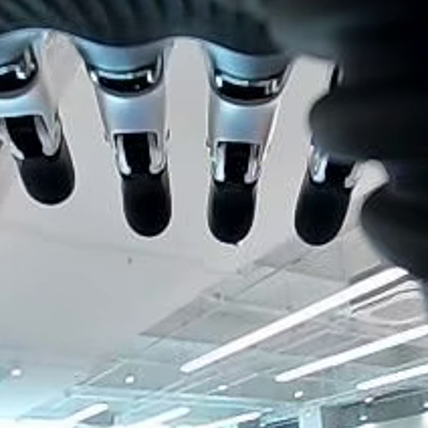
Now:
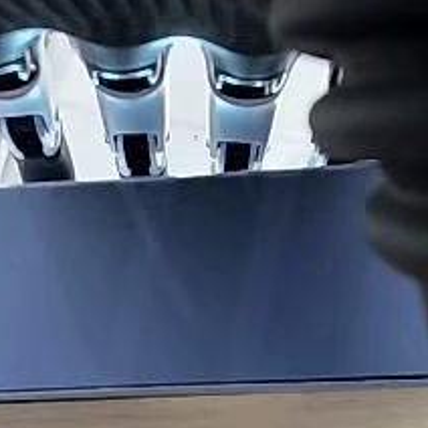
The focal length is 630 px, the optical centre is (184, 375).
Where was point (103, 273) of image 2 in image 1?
out of view
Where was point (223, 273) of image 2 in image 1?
out of view
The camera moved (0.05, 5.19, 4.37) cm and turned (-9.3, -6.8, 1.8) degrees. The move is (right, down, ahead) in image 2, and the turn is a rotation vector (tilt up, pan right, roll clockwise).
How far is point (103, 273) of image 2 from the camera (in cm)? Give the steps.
In image 1: out of view, so can't triangulate
Depth by eye ≈ 10.9 cm
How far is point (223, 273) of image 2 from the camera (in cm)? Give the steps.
In image 1: out of view, so can't triangulate
Depth by eye ≈ 10.7 cm
